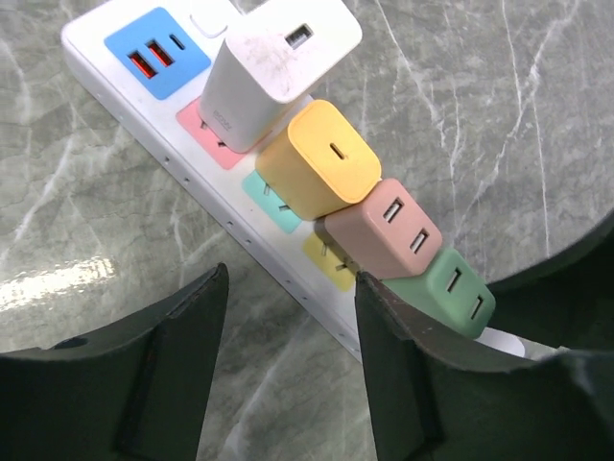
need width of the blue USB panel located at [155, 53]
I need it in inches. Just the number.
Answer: 1.4
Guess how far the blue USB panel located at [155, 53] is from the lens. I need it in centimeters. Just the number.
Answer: 16.9
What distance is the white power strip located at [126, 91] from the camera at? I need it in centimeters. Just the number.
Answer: 16.1
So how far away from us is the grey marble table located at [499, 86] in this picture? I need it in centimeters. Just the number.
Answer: 31.6
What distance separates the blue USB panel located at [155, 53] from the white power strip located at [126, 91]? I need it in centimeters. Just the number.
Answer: 2.4
